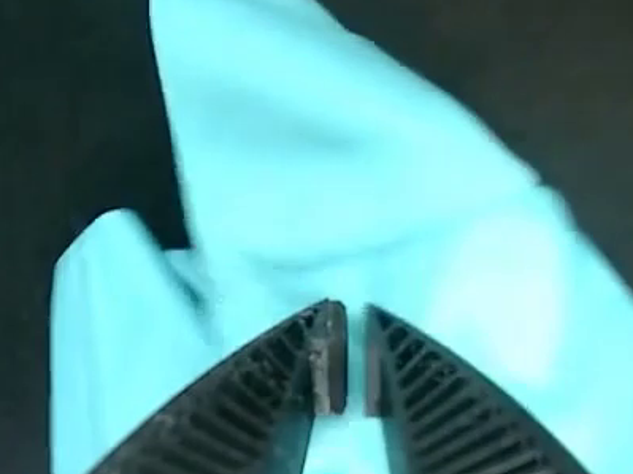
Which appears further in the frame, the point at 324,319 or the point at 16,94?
the point at 16,94

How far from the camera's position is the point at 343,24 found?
19.3cm

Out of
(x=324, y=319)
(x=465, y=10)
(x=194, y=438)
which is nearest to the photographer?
(x=194, y=438)

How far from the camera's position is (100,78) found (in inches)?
7.81

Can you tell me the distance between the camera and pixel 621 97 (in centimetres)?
19.4

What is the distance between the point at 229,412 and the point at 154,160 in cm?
11.2

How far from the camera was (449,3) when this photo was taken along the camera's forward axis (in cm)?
19.2

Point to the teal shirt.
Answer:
(343, 187)

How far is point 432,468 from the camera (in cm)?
9.3

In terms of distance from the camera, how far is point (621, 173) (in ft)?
0.64

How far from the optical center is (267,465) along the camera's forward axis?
0.10m

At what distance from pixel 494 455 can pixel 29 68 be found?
0.16m

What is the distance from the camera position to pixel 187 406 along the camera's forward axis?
4.06 inches

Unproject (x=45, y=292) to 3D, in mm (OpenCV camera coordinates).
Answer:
(-75, 15, 206)

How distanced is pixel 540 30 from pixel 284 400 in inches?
5.29

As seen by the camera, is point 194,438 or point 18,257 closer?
point 194,438

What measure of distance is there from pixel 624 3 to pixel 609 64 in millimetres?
17

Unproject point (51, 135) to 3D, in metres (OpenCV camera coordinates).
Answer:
(-0.072, -0.028, 0.201)
